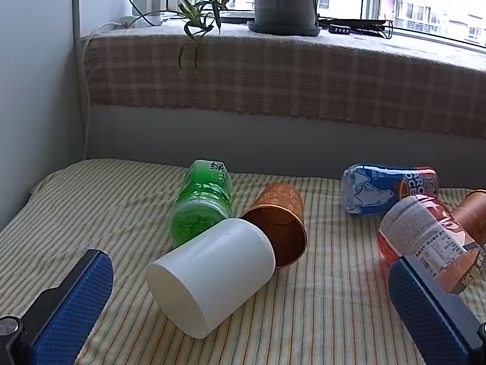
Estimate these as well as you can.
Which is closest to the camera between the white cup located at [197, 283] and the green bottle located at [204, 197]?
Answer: The white cup
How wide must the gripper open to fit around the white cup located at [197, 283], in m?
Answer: Around 0.065 meters
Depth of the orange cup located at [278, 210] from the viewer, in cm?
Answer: Around 33.1 centimeters
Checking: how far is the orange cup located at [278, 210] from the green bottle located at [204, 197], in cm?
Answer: Around 7.4 centimeters
